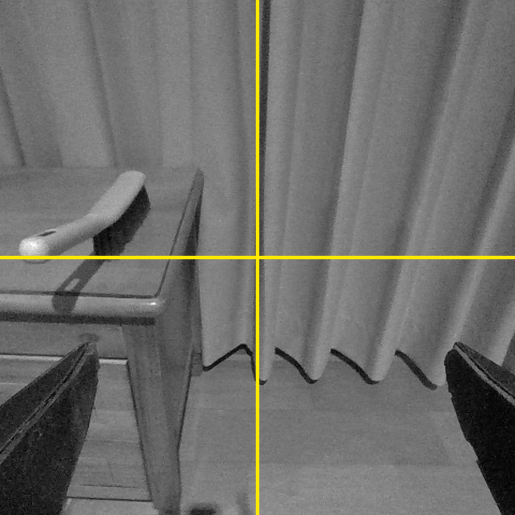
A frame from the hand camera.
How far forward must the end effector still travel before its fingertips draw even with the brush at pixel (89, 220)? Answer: ~0.340 meters
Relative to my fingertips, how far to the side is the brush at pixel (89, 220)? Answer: 0.163 meters left
